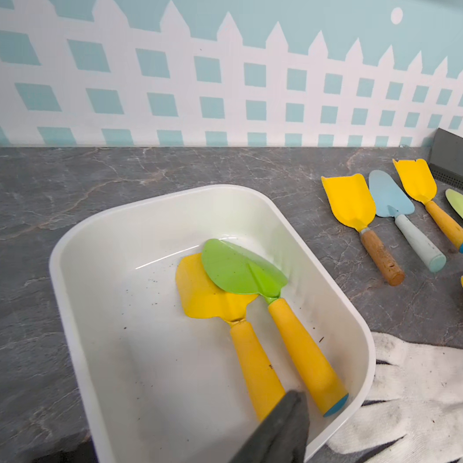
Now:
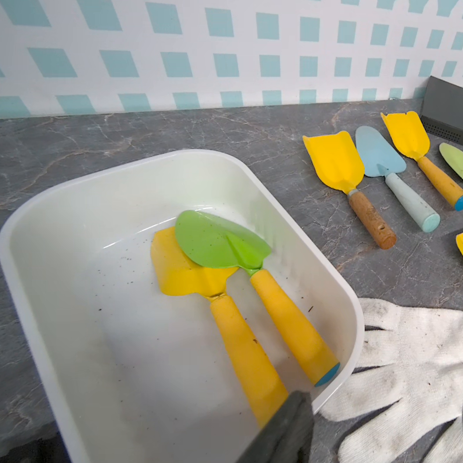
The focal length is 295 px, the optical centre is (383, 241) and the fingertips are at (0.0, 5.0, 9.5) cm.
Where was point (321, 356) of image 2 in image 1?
[332, 388]
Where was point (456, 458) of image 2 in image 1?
out of view
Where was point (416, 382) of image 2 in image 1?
[420, 419]
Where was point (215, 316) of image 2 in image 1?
[234, 341]
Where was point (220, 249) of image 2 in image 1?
[242, 277]
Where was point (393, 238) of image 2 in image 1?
[402, 276]
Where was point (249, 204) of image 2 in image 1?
[270, 236]
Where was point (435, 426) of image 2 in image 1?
out of view
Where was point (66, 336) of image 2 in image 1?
[99, 350]
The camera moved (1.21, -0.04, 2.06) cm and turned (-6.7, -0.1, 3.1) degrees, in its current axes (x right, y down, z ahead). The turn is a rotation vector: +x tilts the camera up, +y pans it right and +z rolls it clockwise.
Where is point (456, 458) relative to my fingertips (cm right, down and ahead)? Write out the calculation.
In image 1: out of view, so can't triangulate
Depth: about 23.0 cm
Right of the camera: about 5.6 cm
Down from the camera: about 16.0 cm
From the fingertips = (right, down, depth) - fingertips = (5.6, 16.0, 23.0) - (0.0, 5.0, 9.5) = (5.6, 11.0, 13.5) cm
Between the fingers? no
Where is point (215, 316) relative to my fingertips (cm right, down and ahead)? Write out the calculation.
In image 1: (234, 341)
Lens distortion: small
With the camera's turn undone = (234, 341) rotated by (6.7, 0.1, -3.1) degrees = (244, 311)
Disparity in x = 244 - 215 = 29 px
Pixels from centre = 244 - 383 = -139 px
Depth = (focal length * move right - pixels from centre * move ahead) / disparity = (295 * 1.21 - (-139) * 2.06) / 29 = (356.95 - (-286.34)) / 29 = 643.29 / 29 = 22.2 cm
Right of the camera: about -12.7 cm
Down from the camera: about 5.4 cm
From the fingertips = (right, down, depth) - fingertips = (-12.7, 5.4, 22.2) - (0.0, 5.0, 9.5) = (-12.7, 0.4, 12.7) cm
Between the fingers? no
